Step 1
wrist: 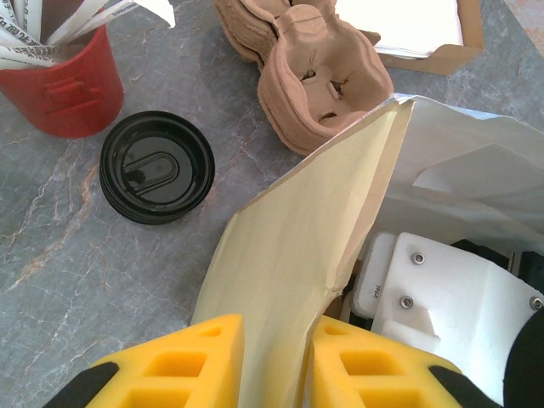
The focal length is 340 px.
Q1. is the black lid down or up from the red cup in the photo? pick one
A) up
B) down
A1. B

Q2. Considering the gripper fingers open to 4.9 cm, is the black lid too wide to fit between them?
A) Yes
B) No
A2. A

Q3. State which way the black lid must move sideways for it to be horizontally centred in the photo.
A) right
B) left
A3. A

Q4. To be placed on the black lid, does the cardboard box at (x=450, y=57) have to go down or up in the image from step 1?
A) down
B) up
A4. A

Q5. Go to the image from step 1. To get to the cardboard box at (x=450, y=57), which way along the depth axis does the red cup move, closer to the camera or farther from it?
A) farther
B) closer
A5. A

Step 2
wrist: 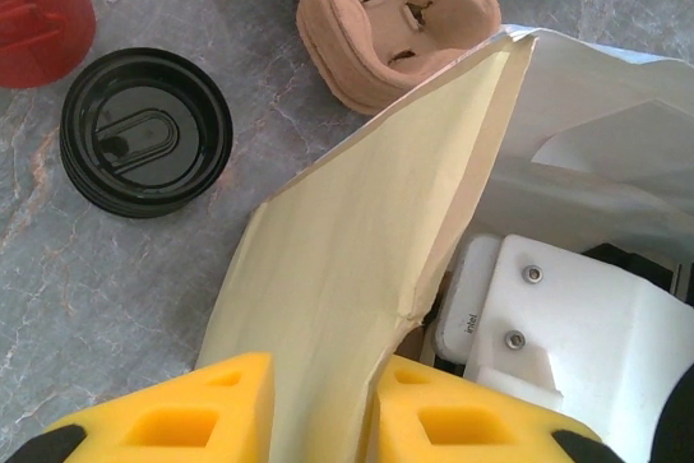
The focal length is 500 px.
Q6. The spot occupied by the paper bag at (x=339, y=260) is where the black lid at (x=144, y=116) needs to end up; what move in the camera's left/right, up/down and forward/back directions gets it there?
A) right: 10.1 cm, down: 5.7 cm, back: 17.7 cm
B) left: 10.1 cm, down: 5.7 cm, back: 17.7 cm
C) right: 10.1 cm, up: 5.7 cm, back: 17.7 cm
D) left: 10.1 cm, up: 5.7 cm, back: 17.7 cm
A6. A

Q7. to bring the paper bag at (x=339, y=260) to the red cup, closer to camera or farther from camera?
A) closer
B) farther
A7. B

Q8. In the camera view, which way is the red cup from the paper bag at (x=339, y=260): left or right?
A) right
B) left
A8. B

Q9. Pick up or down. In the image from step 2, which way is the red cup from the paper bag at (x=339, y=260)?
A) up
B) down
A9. A

